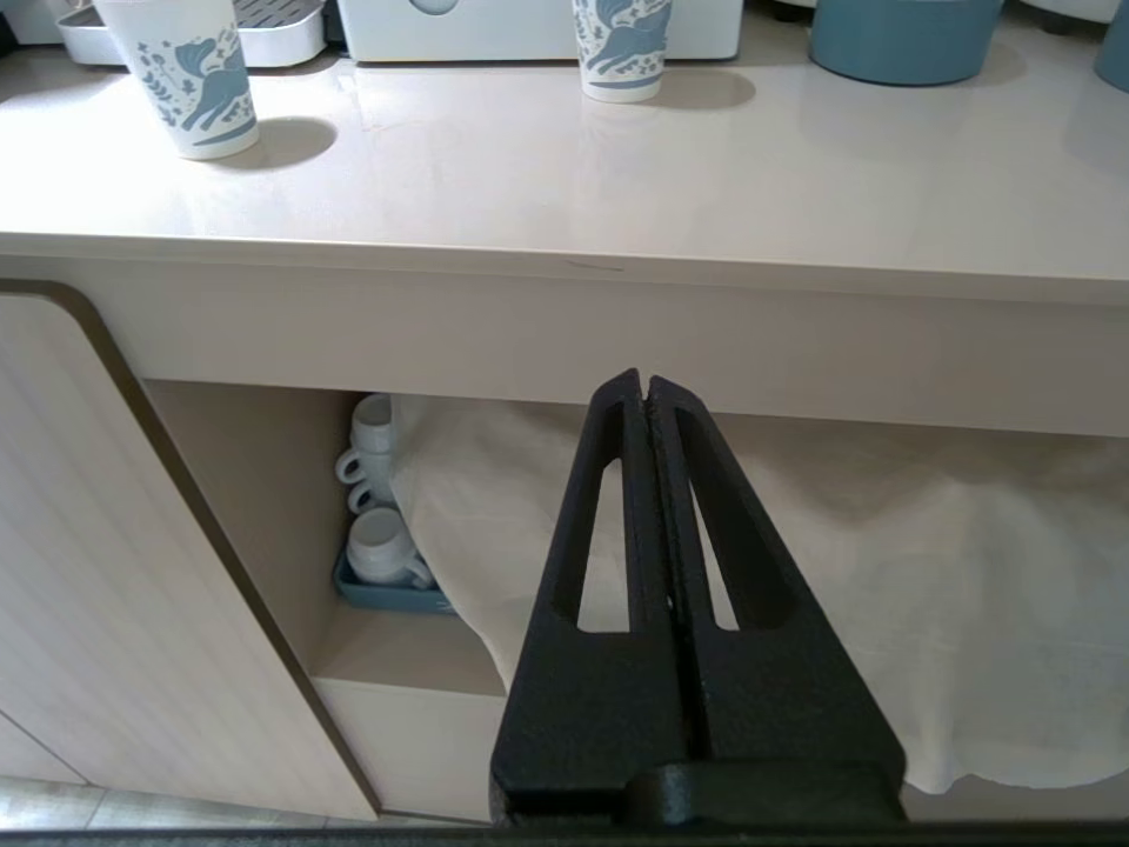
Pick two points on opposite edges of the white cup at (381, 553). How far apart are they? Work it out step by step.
True span ≈ 7.8 cm
Edges: (362, 516), (398, 585)
Span in the image = √((398 - 362)² + (585 - 516)²) = 78 px
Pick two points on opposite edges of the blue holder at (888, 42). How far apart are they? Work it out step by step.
True span ≈ 11.2 cm
Edges: (812, 42), (989, 42)
Span in the image = 989 - 812 = 177 px
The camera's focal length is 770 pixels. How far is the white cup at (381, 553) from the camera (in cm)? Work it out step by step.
Distance = focal length × true span / span in the image = 770 × 7.8 / 78 = 77.0 cm
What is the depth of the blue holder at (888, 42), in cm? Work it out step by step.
Distance = focal length × true span / span in the image = 770 × 11.2 / 177 = 48.7 cm
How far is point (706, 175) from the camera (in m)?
0.419
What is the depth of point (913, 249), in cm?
36.1
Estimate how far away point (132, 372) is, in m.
0.470
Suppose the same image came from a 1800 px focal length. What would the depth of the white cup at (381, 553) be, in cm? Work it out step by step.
Distance = focal length × true span / span in the image = 1800 × 7.8 / 78 = 180.0 cm
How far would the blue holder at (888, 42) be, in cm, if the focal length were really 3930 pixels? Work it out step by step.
Distance = focal length × true span / span in the image = 3930 × 11.2 / 177 = 248.7 cm
